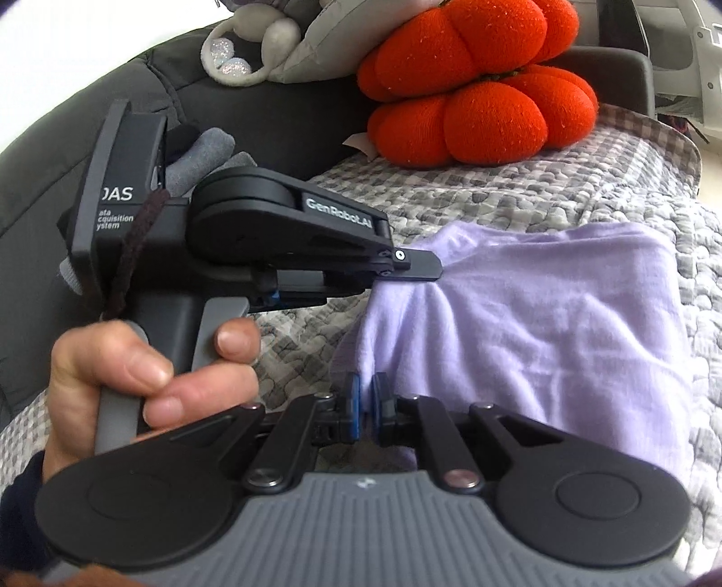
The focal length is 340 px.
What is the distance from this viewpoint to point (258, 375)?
0.785 feet

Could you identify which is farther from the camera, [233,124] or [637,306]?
[233,124]

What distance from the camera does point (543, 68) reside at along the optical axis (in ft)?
1.234

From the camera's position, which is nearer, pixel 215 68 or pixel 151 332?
pixel 151 332

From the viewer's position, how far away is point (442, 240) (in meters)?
0.218

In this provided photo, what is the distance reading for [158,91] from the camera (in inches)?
17.02

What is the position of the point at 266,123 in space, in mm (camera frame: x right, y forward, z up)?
(-167, 506, 305)

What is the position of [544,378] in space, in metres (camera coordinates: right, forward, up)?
(0.073, 0.118, -0.031)

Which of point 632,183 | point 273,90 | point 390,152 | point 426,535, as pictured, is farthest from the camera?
point 273,90

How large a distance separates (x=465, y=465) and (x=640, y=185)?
42.2cm

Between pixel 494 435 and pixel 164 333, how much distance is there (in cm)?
12.2

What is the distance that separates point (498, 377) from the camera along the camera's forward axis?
127mm

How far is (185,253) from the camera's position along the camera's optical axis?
111 millimetres

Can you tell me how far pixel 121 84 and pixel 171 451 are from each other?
0.679m

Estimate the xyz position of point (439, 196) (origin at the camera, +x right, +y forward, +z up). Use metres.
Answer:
(0.080, 0.331, 0.107)

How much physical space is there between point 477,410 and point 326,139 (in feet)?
1.845

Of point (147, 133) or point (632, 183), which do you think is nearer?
point (147, 133)

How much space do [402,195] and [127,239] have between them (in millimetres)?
322

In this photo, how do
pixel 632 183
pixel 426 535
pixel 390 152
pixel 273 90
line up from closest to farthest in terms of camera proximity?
1. pixel 426 535
2. pixel 632 183
3. pixel 390 152
4. pixel 273 90

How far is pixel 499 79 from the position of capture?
0.373m

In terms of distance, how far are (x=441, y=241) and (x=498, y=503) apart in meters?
0.189

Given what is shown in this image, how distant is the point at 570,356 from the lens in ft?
0.381

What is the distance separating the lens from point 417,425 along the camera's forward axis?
88 mm
